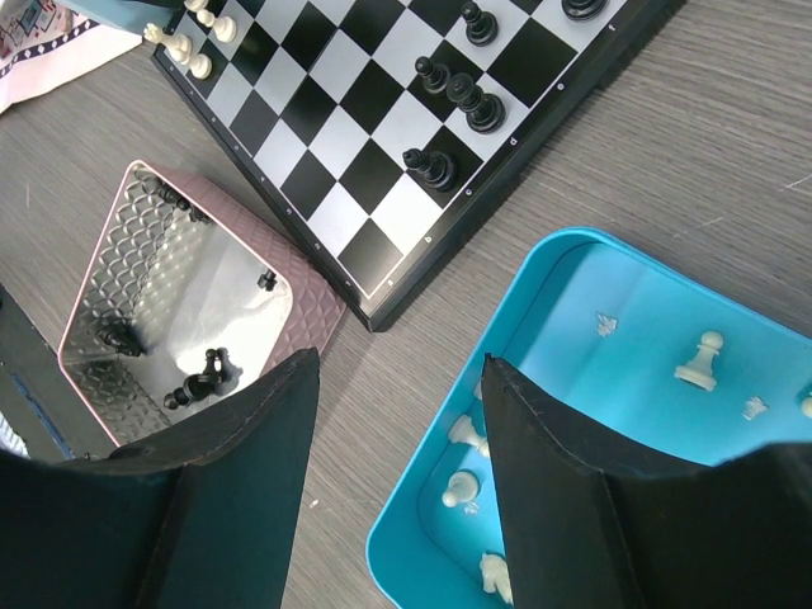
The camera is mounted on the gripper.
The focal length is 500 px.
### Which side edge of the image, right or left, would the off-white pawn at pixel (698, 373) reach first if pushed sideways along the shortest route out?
right

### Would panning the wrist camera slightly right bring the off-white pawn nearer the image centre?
yes

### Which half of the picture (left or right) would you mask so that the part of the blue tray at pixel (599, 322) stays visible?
left

